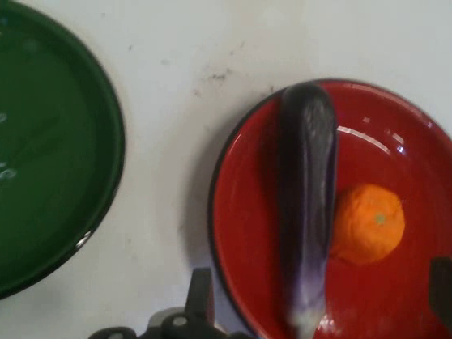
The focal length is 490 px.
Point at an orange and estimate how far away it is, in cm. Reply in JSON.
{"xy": [367, 222], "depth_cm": 37.3}
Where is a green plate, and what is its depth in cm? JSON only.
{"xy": [35, 161], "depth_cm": 35.8}
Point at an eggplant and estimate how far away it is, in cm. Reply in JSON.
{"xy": [309, 203], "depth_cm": 36.4}
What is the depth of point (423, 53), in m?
0.50
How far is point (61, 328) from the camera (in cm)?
34.0
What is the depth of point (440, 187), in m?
0.45
